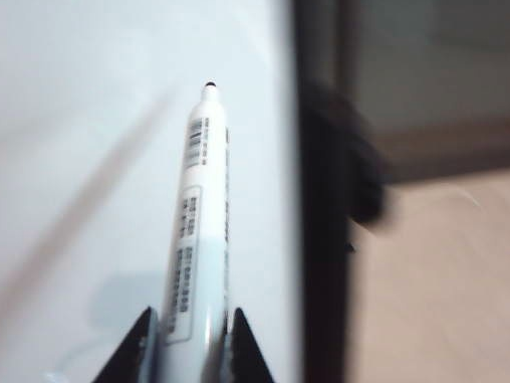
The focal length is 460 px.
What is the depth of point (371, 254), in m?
1.783
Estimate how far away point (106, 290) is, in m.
0.277
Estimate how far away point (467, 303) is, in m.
1.574
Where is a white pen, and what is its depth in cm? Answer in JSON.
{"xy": [195, 310], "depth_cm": 9.5}
